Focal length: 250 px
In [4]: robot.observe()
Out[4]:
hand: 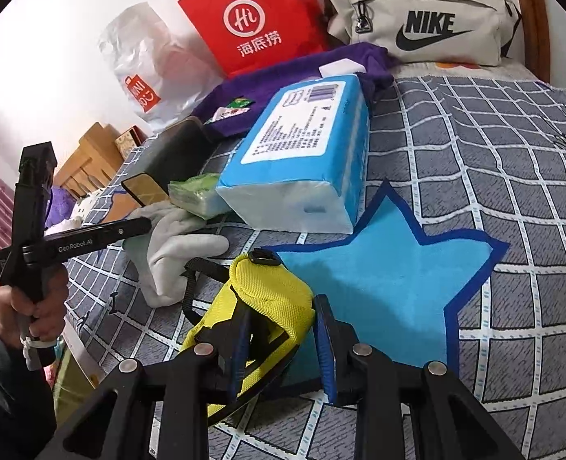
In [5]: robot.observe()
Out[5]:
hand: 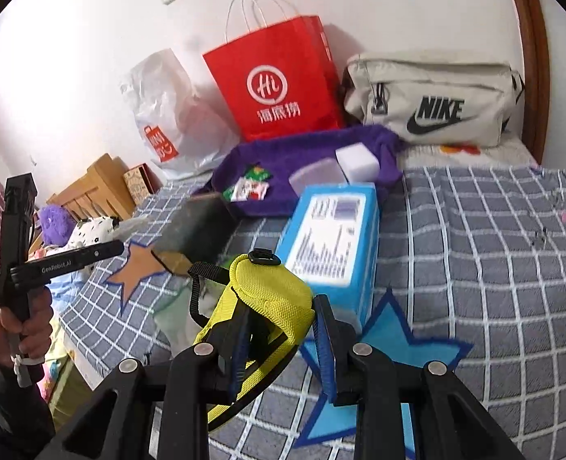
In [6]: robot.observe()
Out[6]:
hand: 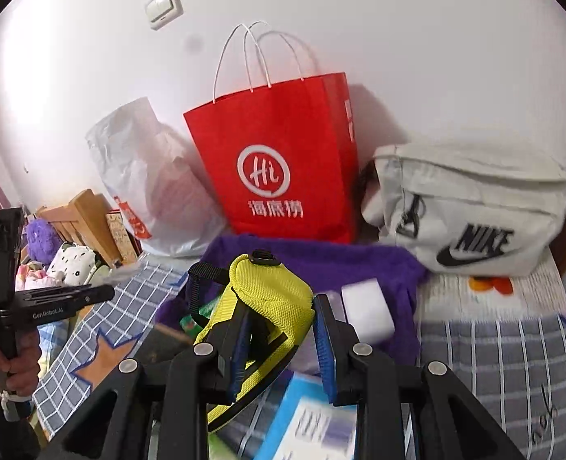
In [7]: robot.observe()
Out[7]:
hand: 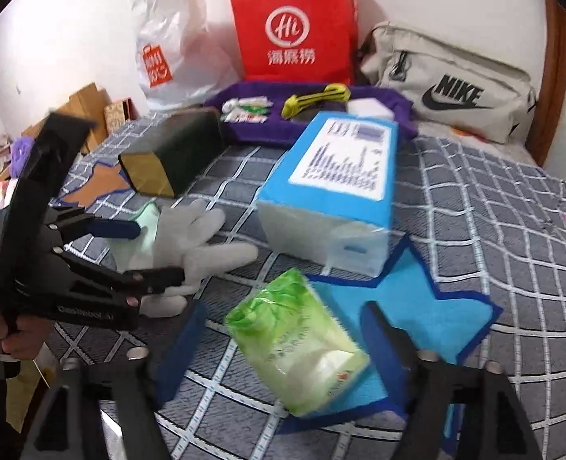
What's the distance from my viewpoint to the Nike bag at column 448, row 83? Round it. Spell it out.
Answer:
Thirty centimetres
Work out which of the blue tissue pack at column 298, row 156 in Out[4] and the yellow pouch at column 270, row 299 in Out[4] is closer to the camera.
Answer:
The yellow pouch
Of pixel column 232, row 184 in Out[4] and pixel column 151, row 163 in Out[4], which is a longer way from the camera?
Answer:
Pixel column 151, row 163 in Out[4]
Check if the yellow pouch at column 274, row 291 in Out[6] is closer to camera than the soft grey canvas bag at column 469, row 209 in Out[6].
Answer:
Yes
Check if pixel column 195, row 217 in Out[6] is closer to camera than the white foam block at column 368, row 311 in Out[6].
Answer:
No
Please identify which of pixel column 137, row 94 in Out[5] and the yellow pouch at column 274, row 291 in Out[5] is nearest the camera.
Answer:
The yellow pouch at column 274, row 291 in Out[5]
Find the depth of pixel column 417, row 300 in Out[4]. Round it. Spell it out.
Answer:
Twelve centimetres
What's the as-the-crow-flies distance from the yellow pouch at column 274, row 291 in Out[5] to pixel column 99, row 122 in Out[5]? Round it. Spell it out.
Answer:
One hundred twelve centimetres
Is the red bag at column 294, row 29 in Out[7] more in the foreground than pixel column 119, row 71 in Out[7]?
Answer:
Yes
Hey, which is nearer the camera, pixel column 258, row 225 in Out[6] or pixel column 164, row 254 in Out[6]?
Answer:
Pixel column 258, row 225 in Out[6]
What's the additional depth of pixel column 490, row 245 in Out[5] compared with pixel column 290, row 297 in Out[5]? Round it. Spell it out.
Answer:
Eleven centimetres
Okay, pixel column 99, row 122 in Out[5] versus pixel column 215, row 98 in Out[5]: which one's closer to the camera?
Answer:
Pixel column 215, row 98 in Out[5]
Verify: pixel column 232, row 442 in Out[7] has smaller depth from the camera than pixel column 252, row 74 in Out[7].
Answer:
Yes
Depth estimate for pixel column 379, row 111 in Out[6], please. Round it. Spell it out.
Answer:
Thirty-five centimetres
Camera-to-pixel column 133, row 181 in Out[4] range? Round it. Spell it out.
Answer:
Twenty-seven centimetres
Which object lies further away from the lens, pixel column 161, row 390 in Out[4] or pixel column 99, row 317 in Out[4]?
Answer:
Pixel column 99, row 317 in Out[4]
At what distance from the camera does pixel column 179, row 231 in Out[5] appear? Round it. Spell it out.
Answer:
Thirty-three centimetres
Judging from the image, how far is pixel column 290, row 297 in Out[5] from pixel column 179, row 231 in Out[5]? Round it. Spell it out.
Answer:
Twenty-seven centimetres
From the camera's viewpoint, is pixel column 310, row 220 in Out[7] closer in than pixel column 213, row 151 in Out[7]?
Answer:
Yes
